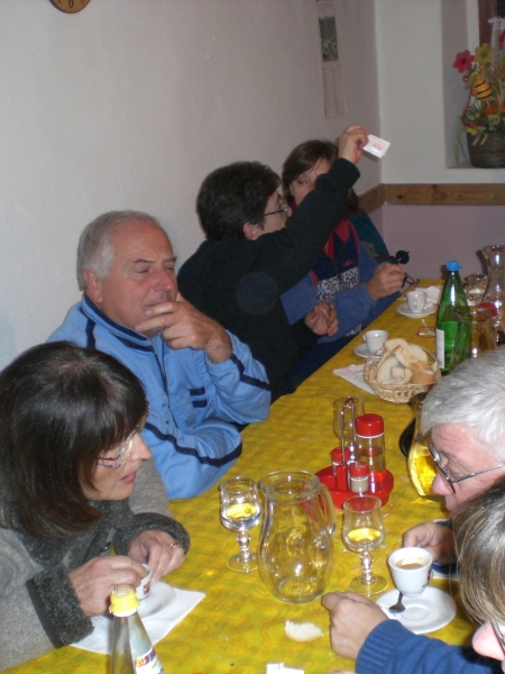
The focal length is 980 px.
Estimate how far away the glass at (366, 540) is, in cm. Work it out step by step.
Opposite edges: (364, 494), (368, 597)
Physical span ≈ 16.2 cm
Apparent span = sqrt((368 - 364)^2 + (597 - 494)^2) = 103 px
Depth = focal length * physical span / apparent span = 980 * 16.2 / 103 = 154.1 cm
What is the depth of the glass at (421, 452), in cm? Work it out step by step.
Opposite edges: (414, 395), (429, 498)
Physical span ≈ 19.1 cm
Apparent span = sqrt((429 - 414)^2 + (498 - 395)^2) = 104 px
Depth = focal length * physical span / apparent span = 980 * 19.1 / 104 = 180.0 cm
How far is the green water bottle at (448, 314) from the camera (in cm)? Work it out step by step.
Opposite edges: (458, 261), (440, 367)
Physical span ≈ 26.4 cm
Apparent span = sqrt((458 - 440)^2 + (367 - 261)^2) = 108 px
Depth = focal length * physical span / apparent span = 980 * 26.4 / 108 = 239.6 cm
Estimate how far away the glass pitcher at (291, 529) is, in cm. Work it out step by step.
Opposite edges: (297, 470), (293, 602)
Physical span ≈ 20.7 cm
Apparent span = sqrt((297 - 293)^2 + (602 - 470)^2) = 132 px
Depth = focal length * physical span / apparent span = 980 * 20.7 / 132 = 153.7 cm
